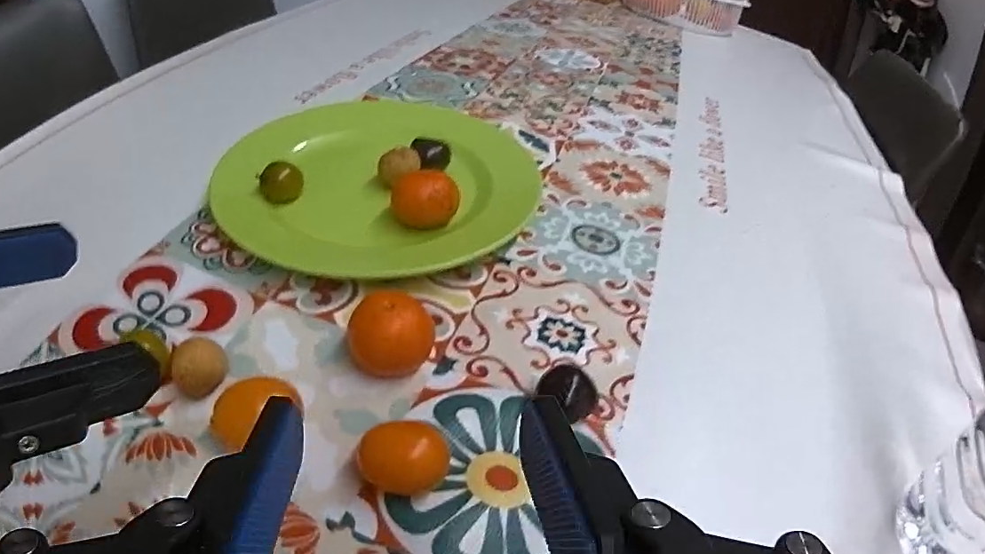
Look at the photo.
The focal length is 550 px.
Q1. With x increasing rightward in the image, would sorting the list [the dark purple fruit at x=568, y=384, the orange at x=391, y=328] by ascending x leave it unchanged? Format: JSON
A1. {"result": "no"}

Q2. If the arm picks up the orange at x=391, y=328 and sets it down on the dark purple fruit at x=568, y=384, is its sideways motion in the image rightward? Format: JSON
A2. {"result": "yes"}

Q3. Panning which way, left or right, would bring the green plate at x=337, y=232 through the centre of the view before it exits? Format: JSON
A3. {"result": "left"}

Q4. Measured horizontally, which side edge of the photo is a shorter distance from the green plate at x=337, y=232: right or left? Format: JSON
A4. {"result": "left"}

